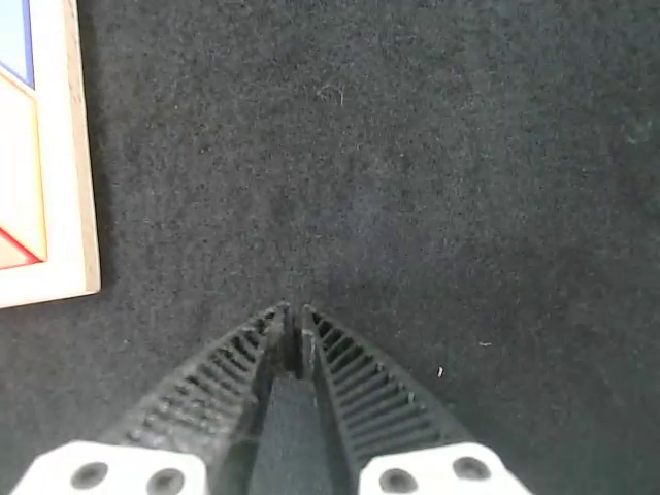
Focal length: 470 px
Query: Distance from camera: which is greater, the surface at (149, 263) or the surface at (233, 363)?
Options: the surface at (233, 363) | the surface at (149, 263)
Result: the surface at (149, 263)
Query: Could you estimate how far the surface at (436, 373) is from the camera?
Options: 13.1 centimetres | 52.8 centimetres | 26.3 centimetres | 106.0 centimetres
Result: 13.1 centimetres
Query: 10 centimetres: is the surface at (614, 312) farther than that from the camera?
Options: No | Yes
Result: Yes
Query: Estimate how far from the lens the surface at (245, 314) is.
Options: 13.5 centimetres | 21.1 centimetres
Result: 13.5 centimetres
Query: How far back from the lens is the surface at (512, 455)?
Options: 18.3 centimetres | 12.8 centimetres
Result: 12.8 centimetres
